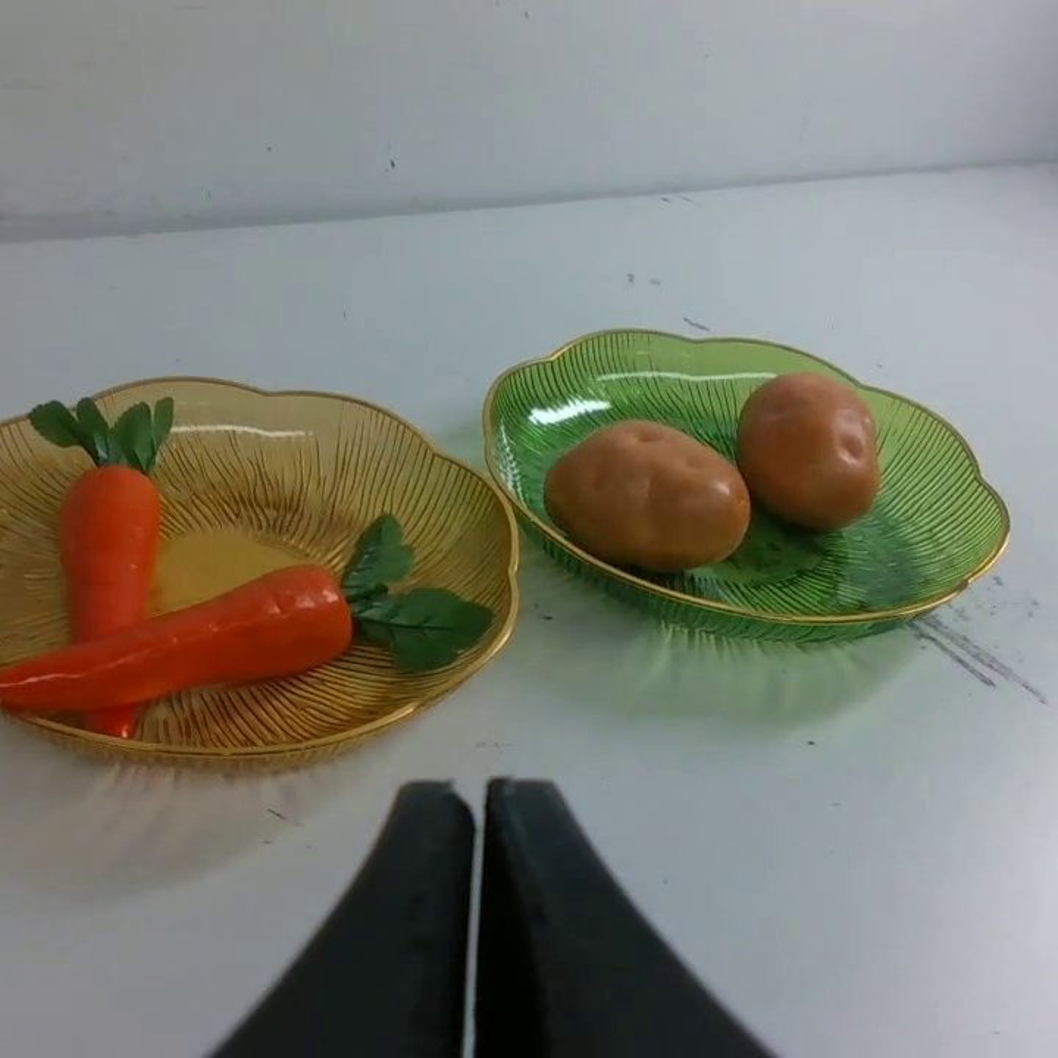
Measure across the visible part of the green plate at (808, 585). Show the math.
Actual size ≈ 24.9 cm
Edge pixels: (488, 465), (1007, 511)
Size in the image = √((1007 - 488)² + (511 - 465)²) = 521 px
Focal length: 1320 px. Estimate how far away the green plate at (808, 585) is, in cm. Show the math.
Distance = focal length × actual size / size in the image = 1320 × 24.9 / 521 = 63.1 cm
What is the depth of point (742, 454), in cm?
66.1
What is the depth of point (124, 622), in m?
0.500
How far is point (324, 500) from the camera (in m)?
0.609
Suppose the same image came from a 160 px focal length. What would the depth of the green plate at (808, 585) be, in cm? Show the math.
Distance = focal length × actual size / size in the image = 160 × 24.9 / 521 = 7.6 cm
